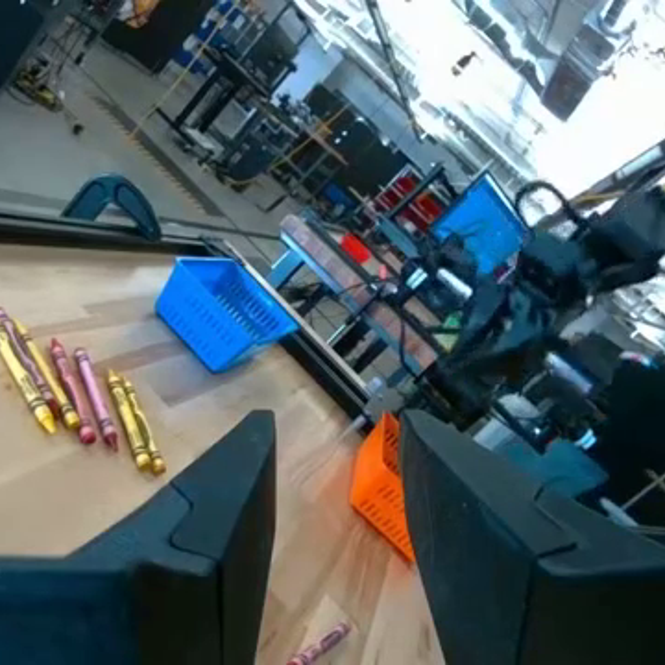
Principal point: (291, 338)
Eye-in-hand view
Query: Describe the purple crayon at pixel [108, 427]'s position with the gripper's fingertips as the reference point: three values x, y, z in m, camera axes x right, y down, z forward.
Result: [-0.127, 0.038, 0.272]
